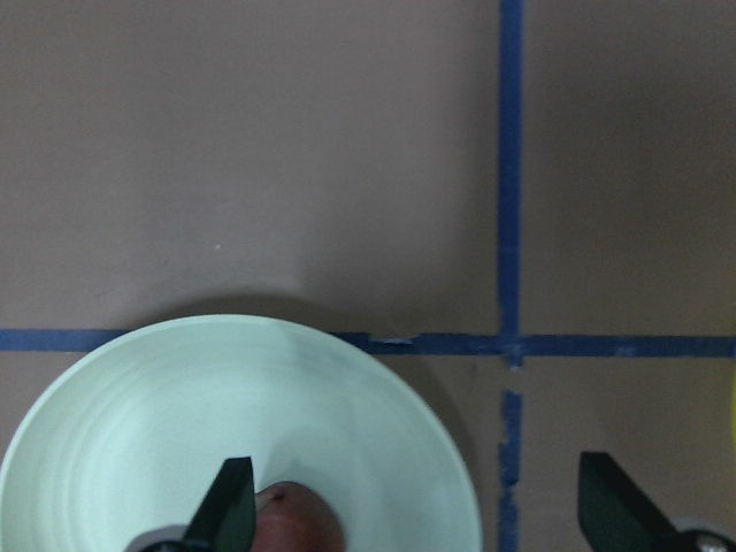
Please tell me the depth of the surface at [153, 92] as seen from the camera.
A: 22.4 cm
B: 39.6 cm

A

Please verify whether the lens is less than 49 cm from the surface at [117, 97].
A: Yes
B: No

A

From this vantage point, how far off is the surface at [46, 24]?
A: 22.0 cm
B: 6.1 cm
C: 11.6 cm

A

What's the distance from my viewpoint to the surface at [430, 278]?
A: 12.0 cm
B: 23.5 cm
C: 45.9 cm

B

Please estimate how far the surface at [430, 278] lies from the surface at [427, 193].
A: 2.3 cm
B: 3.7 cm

B

